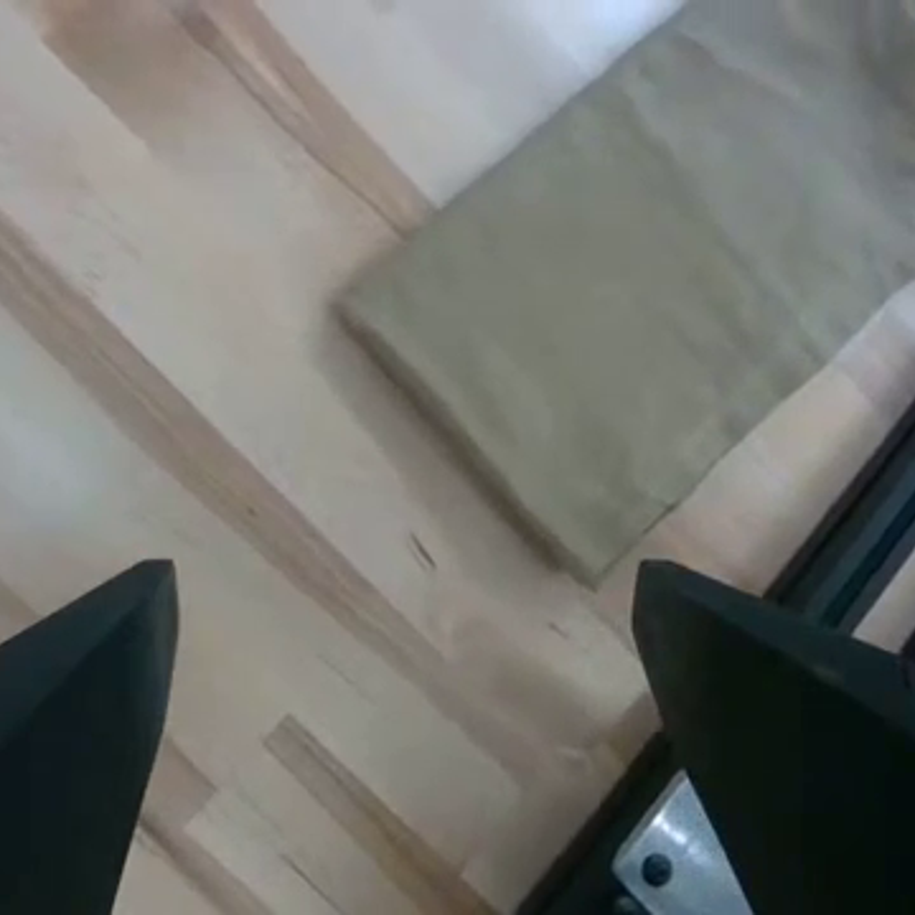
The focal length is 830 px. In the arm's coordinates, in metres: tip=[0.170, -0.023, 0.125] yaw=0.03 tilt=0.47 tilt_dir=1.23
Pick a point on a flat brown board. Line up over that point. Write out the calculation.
Flat brown board: pixel (690, 280)
Spot straight below the gripper: (301, 556)
Error right in the image ≈ 0.131 m
Error up in the image ≈ 0.092 m
Image right, in the arm's axes = (cos(yaw), sin(yaw)) = (cos(0.03), sin(0.03)) = (1.000, 0.030)
Image up, in the arm's axes = (-sin(yaw), cos(yaw)) = (-0.030, 1.000)
Move = error right × image right + error up × image up = 0.131 × (1.000, 0.030) + 0.092 × (-0.030, 1.000) = (0.128, 0.096) m
Goal = tip + move = (0.170, -0.023) + (0.128, 0.096) = (0.298, 0.073) m
Distance to move = √(0.128² + 0.096²) = 0.160 m
Lined up to begin with (within 0.02 m)? 0.160 ≥ 0.02, so no
